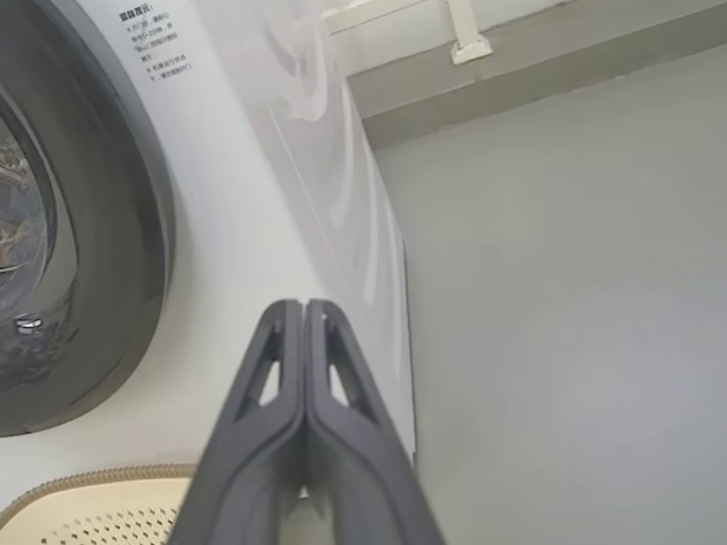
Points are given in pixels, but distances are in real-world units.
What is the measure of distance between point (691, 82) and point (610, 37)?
0.160 m

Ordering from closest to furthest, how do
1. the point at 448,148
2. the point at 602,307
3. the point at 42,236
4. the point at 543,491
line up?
the point at 42,236 → the point at 543,491 → the point at 602,307 → the point at 448,148

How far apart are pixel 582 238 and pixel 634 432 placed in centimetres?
32.1

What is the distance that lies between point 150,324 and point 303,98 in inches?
9.92

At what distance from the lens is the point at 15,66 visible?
0.375 m

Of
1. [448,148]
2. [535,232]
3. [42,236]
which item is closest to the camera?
[42,236]

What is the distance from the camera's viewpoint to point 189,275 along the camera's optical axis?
50.0 centimetres

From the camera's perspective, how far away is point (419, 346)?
84.0 cm

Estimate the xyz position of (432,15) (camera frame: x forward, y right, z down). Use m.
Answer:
(1.384, 0.138, -0.532)

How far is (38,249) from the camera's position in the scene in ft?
1.654

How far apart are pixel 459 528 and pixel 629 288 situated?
1.187ft

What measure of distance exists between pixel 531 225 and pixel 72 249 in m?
0.677

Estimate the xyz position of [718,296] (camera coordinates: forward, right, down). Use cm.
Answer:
(76.2, 38.1, 2.6)

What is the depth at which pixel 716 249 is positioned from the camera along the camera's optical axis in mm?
820

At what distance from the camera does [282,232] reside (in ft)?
1.558

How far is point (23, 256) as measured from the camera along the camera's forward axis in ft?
1.722

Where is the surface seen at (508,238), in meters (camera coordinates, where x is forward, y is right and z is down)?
(0.961, 0.199, -0.048)

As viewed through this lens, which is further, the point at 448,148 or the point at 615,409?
the point at 448,148

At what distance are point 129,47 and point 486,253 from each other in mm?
646

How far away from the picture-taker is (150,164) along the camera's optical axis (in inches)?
16.31

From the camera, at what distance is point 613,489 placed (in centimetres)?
61.6

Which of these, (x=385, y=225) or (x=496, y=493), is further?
(x=385, y=225)

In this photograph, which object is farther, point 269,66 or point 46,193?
point 269,66
